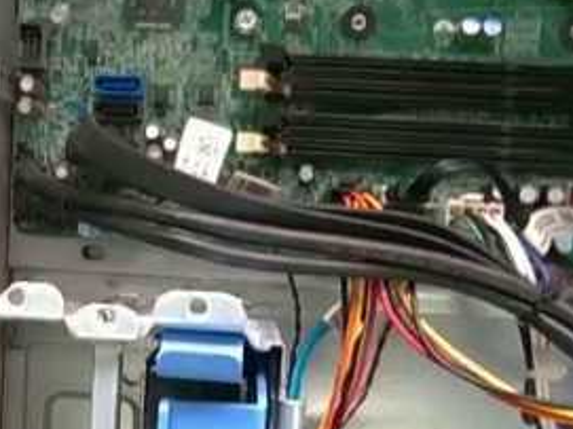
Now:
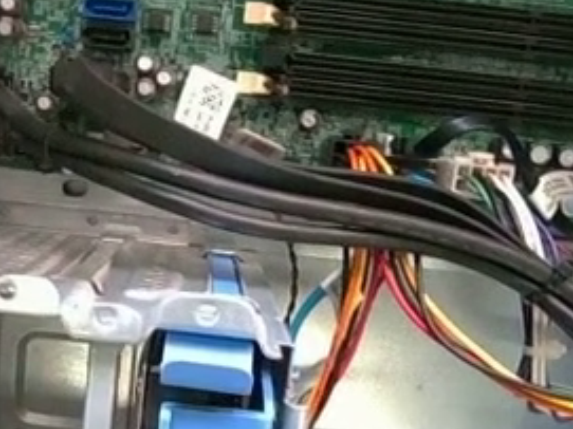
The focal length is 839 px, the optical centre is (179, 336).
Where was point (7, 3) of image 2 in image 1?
[26, 84]
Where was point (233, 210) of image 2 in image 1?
[234, 246]
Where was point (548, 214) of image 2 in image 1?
[542, 250]
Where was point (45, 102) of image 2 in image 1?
[62, 171]
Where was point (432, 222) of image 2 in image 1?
[423, 251]
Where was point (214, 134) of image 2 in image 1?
[212, 177]
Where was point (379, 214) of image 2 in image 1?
[371, 244]
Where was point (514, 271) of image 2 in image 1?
[506, 293]
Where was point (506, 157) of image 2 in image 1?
[495, 197]
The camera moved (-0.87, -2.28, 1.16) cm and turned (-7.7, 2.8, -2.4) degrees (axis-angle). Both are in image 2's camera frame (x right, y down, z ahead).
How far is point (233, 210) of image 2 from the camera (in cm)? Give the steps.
Match in image 1: (234, 246)
Lens distortion: small
With the camera's turn undone = (234, 246) rotated by (7.7, -2.8, 2.4) degrees = (200, 131)
Parallax in y = 131 - 210 = -79 px
Pixels from centre = 131 - 336 = -205 px
Depth = (focal length × move down - pixels from centre × move ahead) / parallax = (839 × (-2.28) - (-205) × 1.16) / (-79) = (-1912.92 - (-237.8)) / (-79) = -1675.12 / (-79) = 21.2 cm
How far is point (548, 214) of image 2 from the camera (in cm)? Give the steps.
Match in image 1: (542, 250)
Lens distortion: small
With the camera's turn undone = (542, 250) rotated by (7.7, -2.8, 2.4) degrees = (507, 151)
Parallax in y = 151 - 214 = -63 px
Pixels from centre = 151 - 336 = -185 px
Depth = (focal length × move down - pixels from centre × move ahead) / parallax = (839 × (-2.28) - (-185) × 1.16) / (-63) = (-1912.92 - (-214.6)) / (-63) = -1698.32 / (-63) = 27.0 cm
